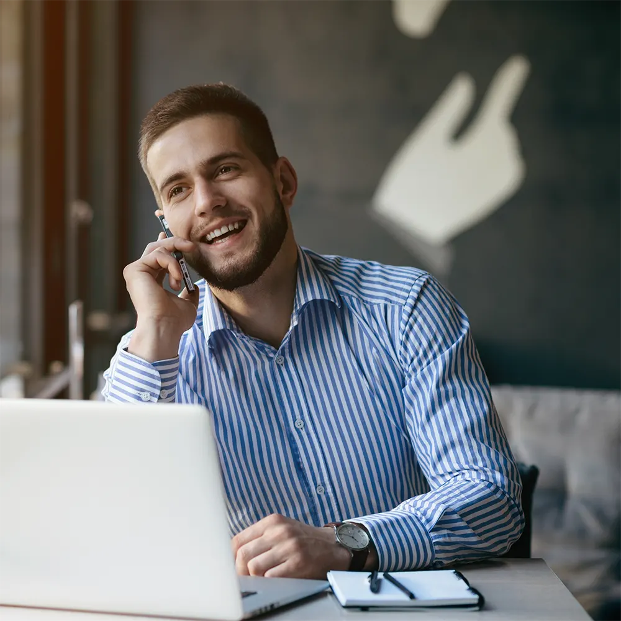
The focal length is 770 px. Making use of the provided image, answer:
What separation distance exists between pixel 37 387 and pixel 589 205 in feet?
8.35

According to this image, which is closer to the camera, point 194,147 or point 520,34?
point 194,147

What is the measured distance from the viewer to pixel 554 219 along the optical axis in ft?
11.8

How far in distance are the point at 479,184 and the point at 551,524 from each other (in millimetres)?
1608

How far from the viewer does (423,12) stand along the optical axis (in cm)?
358

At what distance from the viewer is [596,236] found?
11.8 ft

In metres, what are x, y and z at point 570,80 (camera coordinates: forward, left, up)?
(3.54, -1.20, 1.06)

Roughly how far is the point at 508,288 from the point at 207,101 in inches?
91.4

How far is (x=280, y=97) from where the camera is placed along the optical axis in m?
3.70

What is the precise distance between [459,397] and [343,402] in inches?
10.3

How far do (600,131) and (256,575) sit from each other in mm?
3115

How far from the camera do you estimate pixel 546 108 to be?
3.56 meters

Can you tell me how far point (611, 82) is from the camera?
3533 millimetres

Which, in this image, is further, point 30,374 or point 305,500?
point 30,374

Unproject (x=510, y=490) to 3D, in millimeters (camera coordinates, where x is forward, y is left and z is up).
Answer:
(1292, -338, -303)

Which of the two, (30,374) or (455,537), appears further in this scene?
(30,374)

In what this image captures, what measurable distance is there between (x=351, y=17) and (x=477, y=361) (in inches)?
102

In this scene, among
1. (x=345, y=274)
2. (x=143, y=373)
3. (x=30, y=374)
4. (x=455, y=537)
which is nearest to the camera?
(x=455, y=537)

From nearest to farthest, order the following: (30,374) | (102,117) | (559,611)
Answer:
(559,611) → (30,374) → (102,117)

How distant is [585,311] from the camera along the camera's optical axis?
3625 millimetres

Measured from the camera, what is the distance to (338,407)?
5.13 feet

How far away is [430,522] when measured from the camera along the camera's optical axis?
1.20 m

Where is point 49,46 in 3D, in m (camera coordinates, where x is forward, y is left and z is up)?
(2.80, 0.95, 0.97)
